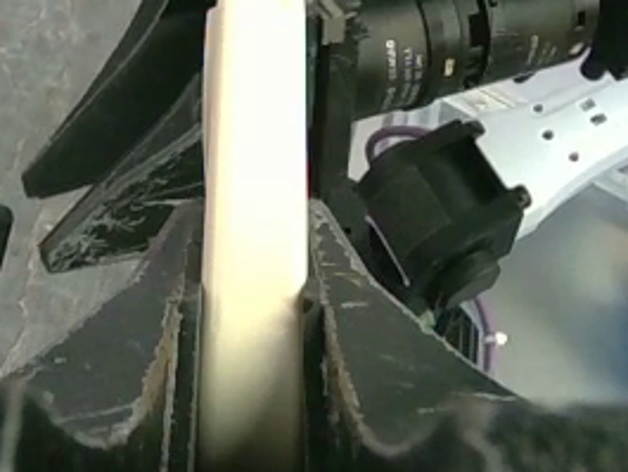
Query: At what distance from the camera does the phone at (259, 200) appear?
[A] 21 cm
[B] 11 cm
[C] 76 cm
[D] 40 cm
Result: [B] 11 cm
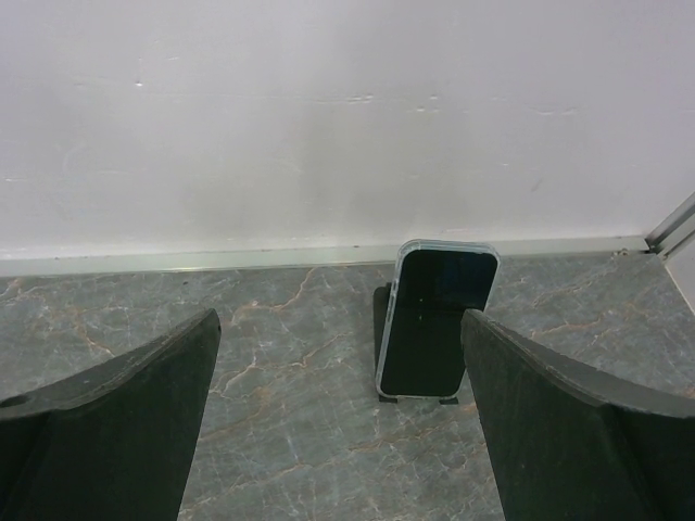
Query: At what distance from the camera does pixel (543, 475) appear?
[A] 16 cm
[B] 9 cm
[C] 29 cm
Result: [B] 9 cm
